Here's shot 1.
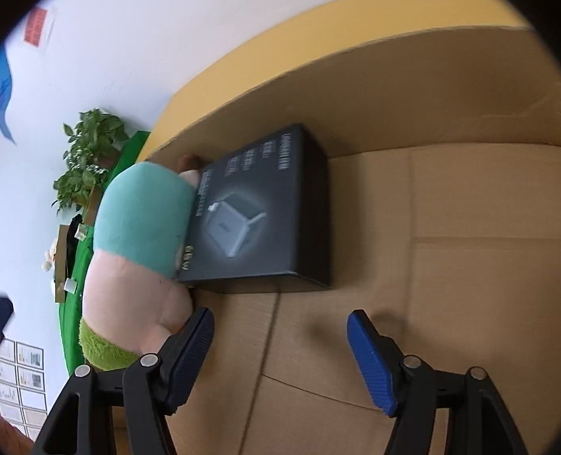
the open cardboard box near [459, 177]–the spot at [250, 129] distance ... 133 mm
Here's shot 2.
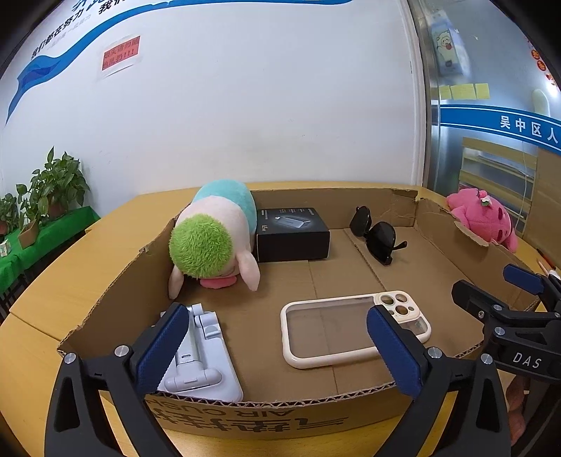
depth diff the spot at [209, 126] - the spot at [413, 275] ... 472 mm
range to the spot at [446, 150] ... 722 mm
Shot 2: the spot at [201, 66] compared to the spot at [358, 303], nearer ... The spot at [358, 303]
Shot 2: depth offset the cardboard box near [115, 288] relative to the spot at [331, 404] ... 65 mm
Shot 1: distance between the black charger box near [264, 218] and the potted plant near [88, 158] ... 1134 mm
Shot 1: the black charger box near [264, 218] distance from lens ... 127 mm
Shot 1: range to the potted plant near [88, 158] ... 815 mm
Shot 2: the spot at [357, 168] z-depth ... 859 mm
